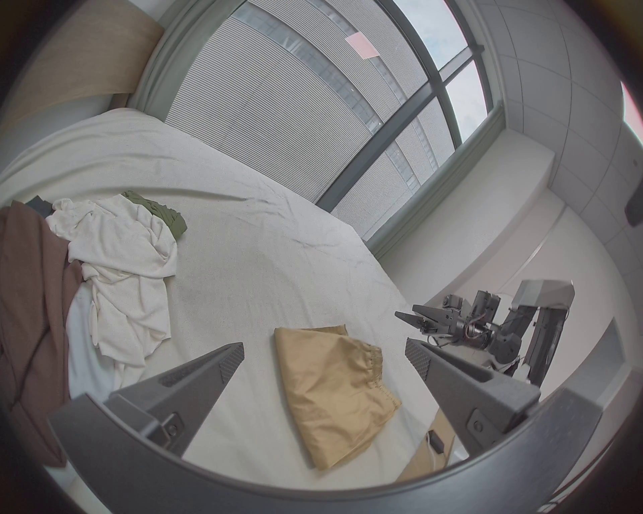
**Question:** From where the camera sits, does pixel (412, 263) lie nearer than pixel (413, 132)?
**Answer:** no

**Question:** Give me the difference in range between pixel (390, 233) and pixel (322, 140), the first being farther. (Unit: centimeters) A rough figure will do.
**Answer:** 68

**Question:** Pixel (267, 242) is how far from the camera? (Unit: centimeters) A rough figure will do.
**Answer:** 52

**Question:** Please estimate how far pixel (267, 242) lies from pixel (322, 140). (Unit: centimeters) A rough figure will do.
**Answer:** 105

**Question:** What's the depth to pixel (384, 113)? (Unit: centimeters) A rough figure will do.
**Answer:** 112

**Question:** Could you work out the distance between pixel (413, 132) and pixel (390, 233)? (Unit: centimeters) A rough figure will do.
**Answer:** 104

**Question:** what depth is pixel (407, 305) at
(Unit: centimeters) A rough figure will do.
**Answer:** 106

